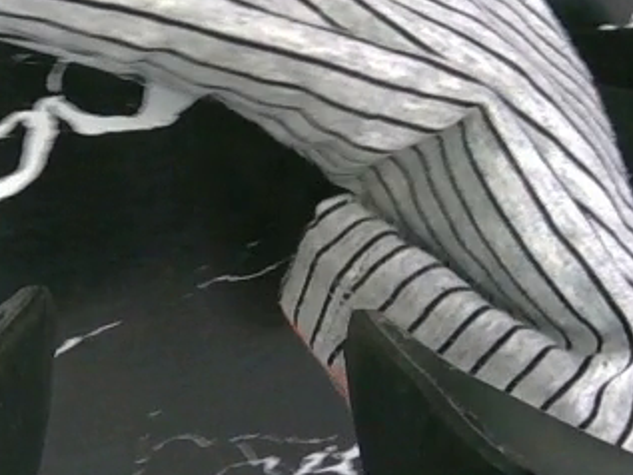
At what distance from the camera does the surface at x=474, y=328 appear? No need to be exact. Don't use digits.
=> fourteen centimetres
depth of the surface at x=576, y=410
No need to be exact. Don't use digits.
=> thirteen centimetres
Checking: how far is the surface at x=298, y=96 from my camera right now? No need to be exact. Don't use digits.
=> thirteen centimetres
Please tell me the depth of the surface at x=94, y=112 as seen from the camera. No need to be exact. Don't use digits.
=> seventeen centimetres
Verify: the surface at x=388, y=54 has smaller depth from the camera than the surface at x=176, y=408. Return a boolean.
=> true
In three-dimensional space, how far apart are the surface at x=474, y=328 and the surface at x=94, y=112? No need to be exact. Don't use digits.
=> nine centimetres
distance from the surface at x=388, y=54 to the surface at x=188, y=84? No need to be exact. Don't use digits.
=> three centimetres
